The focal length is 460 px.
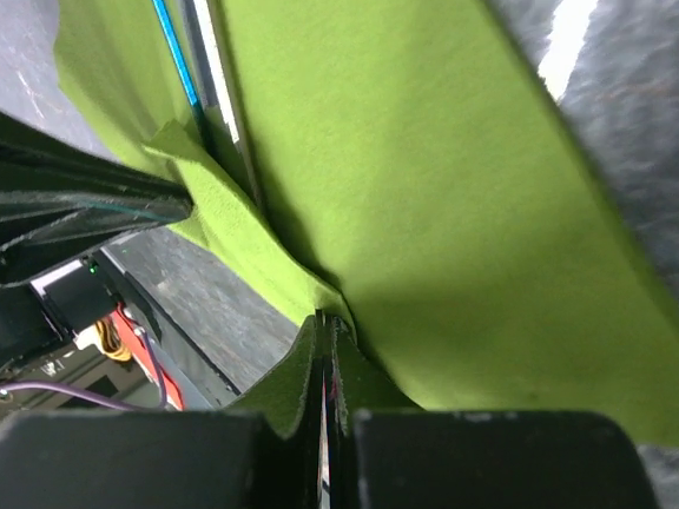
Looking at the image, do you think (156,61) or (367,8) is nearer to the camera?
(367,8)

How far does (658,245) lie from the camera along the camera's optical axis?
6.5 cm

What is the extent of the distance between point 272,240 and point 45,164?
86mm

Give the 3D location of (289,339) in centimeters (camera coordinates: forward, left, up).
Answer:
(20.2, 2.2, -3.8)

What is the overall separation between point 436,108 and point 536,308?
0.04m

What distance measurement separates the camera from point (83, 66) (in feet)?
0.65

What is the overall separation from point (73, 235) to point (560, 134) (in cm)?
18.3

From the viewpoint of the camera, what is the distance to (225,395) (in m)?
0.40

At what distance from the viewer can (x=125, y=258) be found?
0.41 m

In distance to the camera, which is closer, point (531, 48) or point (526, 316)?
point (531, 48)

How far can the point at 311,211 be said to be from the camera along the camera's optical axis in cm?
12.5

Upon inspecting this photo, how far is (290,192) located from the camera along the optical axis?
0.13 m

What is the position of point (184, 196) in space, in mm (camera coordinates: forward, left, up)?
(183, 62, 23)

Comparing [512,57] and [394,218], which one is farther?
[394,218]

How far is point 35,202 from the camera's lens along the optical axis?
0.510 feet

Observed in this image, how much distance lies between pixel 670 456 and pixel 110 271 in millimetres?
499

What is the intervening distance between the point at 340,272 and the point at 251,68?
0.189 ft

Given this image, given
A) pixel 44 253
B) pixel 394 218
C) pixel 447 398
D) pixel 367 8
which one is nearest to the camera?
pixel 367 8

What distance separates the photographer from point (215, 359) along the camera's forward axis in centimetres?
35.7

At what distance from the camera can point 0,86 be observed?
404mm

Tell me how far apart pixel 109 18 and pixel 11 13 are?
14.3 centimetres

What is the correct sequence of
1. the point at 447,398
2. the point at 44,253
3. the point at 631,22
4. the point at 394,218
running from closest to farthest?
the point at 631,22 < the point at 394,218 < the point at 447,398 < the point at 44,253

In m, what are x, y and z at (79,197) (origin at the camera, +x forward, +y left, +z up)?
(0.158, 0.091, 0.020)
